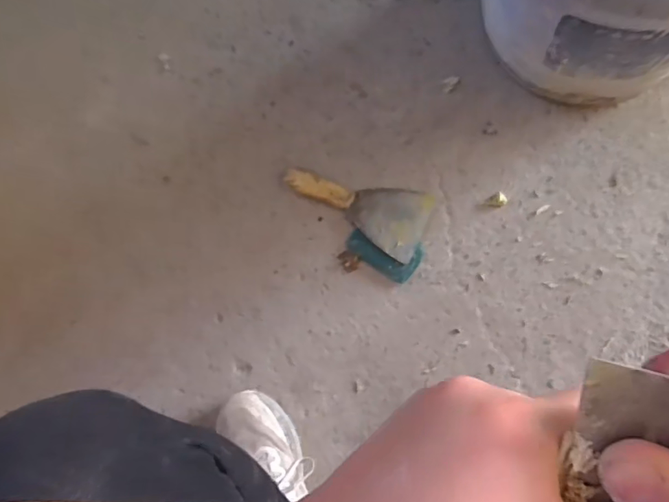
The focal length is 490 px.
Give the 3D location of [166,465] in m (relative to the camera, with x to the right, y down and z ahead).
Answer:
(-0.099, 0.128, 0.303)

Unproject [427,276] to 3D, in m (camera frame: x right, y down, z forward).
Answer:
(0.125, 0.035, 0.647)

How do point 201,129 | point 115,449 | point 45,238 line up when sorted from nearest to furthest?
point 115,449
point 201,129
point 45,238

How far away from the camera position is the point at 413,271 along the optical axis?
2.132 feet

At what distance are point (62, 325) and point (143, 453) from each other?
23.30 inches

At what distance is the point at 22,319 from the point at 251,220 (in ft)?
1.380

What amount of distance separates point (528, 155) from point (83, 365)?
28.24 inches

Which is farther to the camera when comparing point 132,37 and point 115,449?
point 132,37

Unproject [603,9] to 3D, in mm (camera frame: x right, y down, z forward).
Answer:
(197, -176, 343)

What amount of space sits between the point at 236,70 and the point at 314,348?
40.7cm

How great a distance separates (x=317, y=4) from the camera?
681mm

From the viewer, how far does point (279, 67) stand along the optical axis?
2.285 ft

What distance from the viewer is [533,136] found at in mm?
608

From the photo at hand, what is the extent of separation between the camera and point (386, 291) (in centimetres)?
66.0

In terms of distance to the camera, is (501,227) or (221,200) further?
(221,200)

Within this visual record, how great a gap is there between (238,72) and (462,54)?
1.024 ft

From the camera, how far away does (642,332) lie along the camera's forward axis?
1.908 ft

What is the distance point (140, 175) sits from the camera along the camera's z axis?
2.495 feet

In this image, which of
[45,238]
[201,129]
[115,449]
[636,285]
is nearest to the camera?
[115,449]

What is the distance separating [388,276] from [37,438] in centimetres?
44.9

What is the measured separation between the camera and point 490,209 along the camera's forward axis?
631mm

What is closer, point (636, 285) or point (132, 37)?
point (636, 285)

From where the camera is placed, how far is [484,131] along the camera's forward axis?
0.624 meters
